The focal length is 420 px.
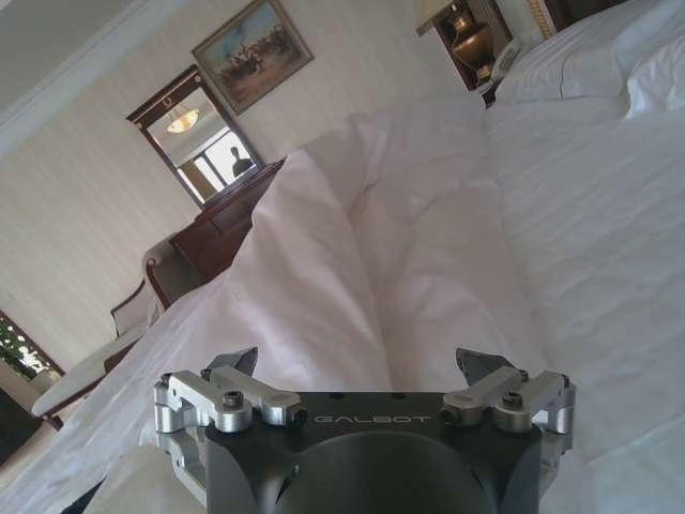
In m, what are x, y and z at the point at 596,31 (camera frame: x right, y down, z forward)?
(0.738, -0.650, 1.186)

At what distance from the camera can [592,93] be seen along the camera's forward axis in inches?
42.53

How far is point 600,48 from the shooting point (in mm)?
1035

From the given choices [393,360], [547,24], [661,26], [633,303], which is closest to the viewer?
[393,360]

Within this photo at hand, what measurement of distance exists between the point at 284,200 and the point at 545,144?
2.500ft

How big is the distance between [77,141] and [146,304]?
1.56 m

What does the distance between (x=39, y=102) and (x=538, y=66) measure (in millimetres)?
3881

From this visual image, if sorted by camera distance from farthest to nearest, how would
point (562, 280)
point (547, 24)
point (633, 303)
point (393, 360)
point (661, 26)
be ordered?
1. point (547, 24)
2. point (661, 26)
3. point (562, 280)
4. point (633, 303)
5. point (393, 360)

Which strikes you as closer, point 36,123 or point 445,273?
point 445,273

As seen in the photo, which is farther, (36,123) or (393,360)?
(36,123)

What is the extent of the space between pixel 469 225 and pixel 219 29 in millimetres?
3484

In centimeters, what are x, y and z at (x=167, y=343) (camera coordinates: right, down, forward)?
(-55.4, 27.3, 135.3)

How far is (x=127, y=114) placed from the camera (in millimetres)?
3540

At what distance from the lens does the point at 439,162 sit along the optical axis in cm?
80.2

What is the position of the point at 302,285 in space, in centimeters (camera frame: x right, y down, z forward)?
(-3.1, 2.2, 35.9)

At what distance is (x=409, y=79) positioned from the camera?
345.9 centimetres

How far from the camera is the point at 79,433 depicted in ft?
3.49

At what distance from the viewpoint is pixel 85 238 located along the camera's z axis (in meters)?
3.88

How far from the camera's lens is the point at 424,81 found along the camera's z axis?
3461 millimetres

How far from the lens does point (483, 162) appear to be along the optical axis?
0.94 metres

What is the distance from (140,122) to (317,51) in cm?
159.5

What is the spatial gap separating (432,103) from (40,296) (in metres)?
4.48

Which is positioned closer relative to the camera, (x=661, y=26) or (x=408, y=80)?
(x=661, y=26)
